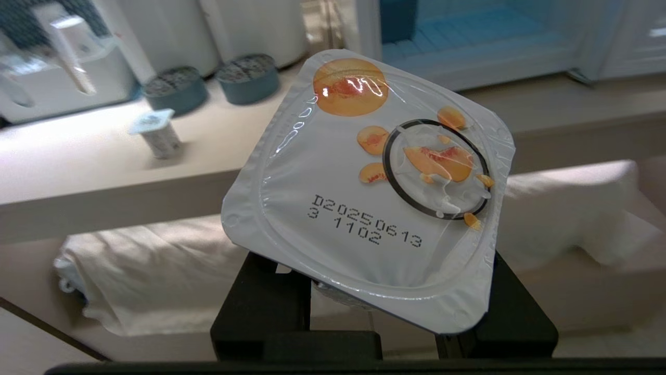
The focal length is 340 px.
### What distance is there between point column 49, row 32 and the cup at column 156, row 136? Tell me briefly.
My estimate is 0.422 m.

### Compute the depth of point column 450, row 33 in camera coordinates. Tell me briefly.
Depth: 0.634 m.

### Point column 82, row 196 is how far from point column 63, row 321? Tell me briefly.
It's about 0.602 m.

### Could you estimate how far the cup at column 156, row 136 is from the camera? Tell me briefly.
0.547 m, roughly.

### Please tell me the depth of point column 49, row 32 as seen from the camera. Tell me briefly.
The depth is 0.703 m.

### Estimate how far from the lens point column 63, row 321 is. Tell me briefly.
Close to 0.913 m.

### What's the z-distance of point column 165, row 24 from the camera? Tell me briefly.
Roughly 0.673 m from the viewpoint.

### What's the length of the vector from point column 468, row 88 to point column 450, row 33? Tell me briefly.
Just about 0.142 m.

